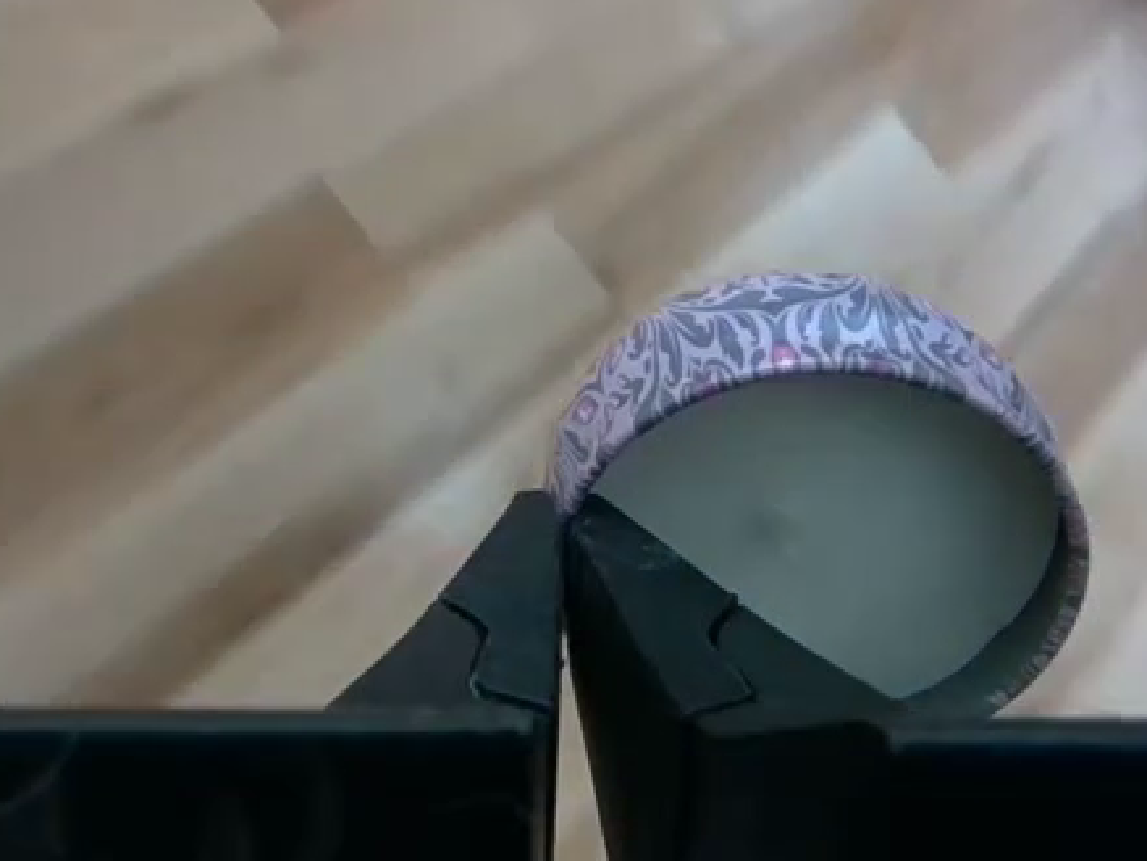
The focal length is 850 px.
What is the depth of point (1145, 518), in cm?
29.8
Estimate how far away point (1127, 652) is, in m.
0.28
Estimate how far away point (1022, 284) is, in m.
0.31
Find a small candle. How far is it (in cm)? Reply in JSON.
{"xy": [851, 497], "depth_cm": 10.9}
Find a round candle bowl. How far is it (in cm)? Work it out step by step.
Location: (804, 426)
Edge pixels: (623, 337), (1079, 598)
Size in pixels = sqrt((1079 - 623)**2 + (598 - 337)**2) = 525 px
Actual size ~ 6.5 cm
Depth = focal length * actual size / size in pixels = 850 * 6.5 / 525 = 10.5 cm
